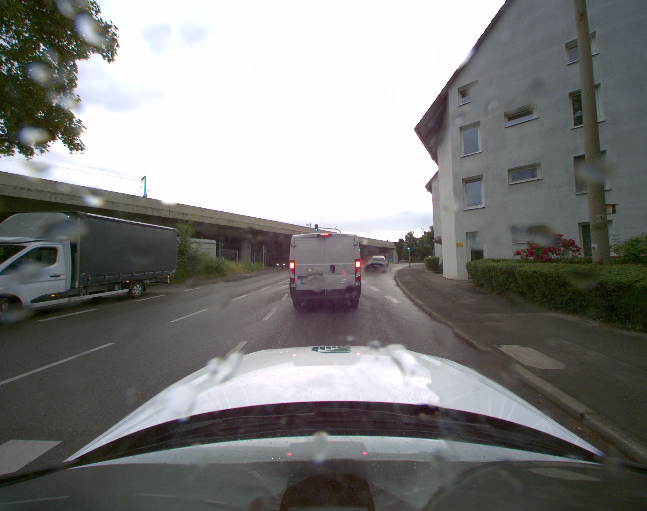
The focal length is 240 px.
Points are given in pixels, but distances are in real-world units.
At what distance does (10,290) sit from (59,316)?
121 cm

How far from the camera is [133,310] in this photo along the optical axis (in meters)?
7.61

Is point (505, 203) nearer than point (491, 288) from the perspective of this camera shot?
No

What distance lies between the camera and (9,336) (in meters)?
6.37

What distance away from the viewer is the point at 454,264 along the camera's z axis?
12780mm

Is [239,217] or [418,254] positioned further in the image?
[418,254]

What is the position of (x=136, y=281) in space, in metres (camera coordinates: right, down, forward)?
(-8.70, 1.24, 11.01)

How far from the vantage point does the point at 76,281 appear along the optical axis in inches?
312

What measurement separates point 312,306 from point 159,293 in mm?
9638

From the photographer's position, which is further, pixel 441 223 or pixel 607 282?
pixel 441 223

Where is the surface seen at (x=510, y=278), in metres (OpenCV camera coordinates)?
(5.44, 0.72, 7.23)

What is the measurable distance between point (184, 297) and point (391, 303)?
8.54m

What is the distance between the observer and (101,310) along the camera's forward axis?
7.86 metres

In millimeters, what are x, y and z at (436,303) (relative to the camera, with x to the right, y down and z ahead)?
(3215, 1441, 7160)

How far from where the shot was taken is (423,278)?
579 inches

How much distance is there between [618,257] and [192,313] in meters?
10.7

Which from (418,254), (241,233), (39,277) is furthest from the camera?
(418,254)

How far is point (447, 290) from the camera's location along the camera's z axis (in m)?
9.38

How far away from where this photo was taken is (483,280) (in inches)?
363

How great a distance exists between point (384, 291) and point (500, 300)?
4450mm

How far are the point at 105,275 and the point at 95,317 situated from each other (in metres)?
2.81

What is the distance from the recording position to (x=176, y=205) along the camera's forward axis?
88.7 ft

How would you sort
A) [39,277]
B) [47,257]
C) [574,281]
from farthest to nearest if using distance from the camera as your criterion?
[47,257] > [39,277] > [574,281]
